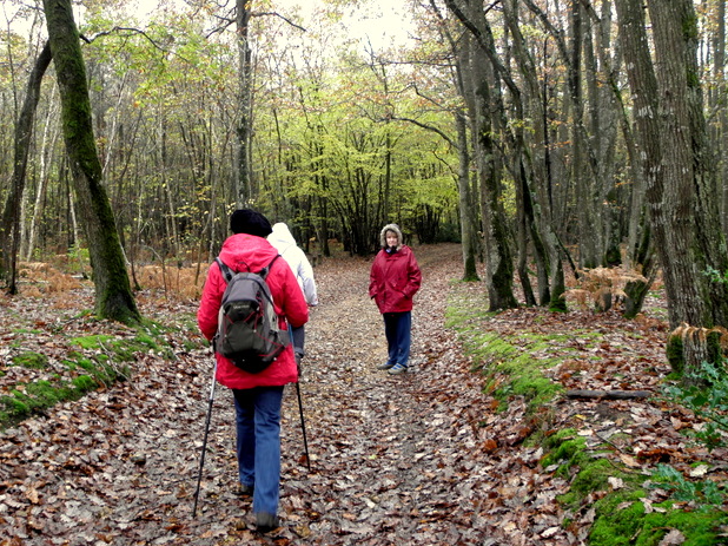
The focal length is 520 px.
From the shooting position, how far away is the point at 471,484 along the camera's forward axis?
4628 mm

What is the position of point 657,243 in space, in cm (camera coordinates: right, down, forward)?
(267, -27, 478)

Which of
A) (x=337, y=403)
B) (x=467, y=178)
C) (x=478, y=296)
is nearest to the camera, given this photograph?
(x=337, y=403)

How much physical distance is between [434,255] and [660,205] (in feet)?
94.6

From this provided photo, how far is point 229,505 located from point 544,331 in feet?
19.3

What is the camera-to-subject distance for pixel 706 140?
14.6 feet

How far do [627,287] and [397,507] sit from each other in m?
6.98

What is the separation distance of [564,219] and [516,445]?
20553 millimetres

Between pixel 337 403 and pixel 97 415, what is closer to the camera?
pixel 97 415

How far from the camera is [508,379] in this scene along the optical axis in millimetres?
6373

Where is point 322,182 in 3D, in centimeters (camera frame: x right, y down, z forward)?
(-248, -535, 3047)

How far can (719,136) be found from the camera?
2603cm

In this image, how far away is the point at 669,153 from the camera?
4.47 metres

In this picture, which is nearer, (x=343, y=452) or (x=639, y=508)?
(x=639, y=508)

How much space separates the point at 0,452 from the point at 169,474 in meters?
1.45

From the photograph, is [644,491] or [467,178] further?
[467,178]

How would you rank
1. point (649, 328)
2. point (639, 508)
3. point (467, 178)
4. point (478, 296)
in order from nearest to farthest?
point (639, 508), point (649, 328), point (478, 296), point (467, 178)

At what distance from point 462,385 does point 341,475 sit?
9.21ft

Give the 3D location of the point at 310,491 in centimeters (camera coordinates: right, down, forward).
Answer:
(-50, 201, 477)

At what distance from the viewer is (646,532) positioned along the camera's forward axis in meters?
2.98

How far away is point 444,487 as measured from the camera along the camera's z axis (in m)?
4.70

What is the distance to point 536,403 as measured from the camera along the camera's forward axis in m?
5.28

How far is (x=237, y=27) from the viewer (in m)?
16.0
